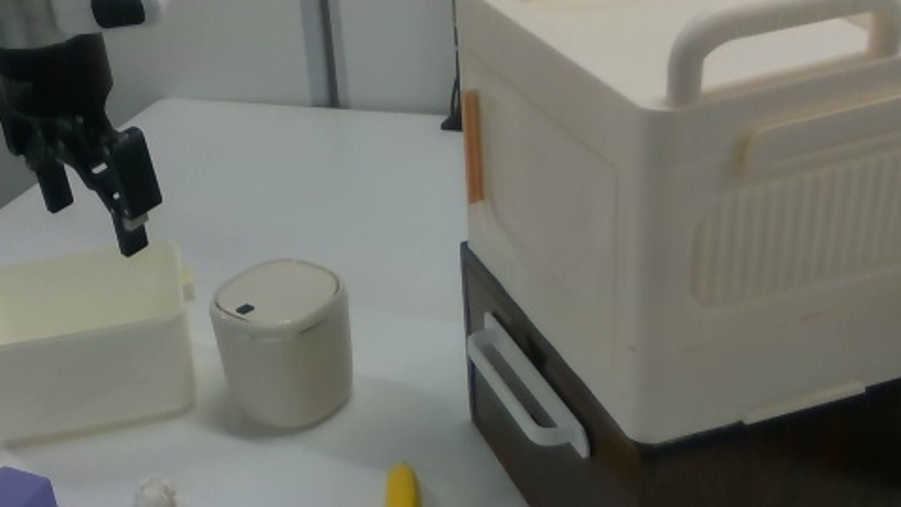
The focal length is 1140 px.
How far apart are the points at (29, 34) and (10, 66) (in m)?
0.035
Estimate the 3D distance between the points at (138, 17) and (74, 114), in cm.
8.2
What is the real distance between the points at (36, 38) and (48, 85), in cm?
3.7
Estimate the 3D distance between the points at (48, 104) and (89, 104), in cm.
2.8
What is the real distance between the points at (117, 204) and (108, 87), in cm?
8.0
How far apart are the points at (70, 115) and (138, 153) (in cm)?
5.1
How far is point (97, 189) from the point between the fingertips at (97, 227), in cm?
7.2
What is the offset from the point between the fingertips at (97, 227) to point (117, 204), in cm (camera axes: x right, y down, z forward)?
2.6, -0.8, -6.8
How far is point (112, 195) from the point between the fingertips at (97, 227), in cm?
7.4
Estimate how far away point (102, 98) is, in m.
0.775
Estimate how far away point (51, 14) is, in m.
0.712
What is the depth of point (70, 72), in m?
0.747
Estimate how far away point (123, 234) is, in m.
0.823
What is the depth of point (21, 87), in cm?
75.1
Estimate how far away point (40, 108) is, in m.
0.758
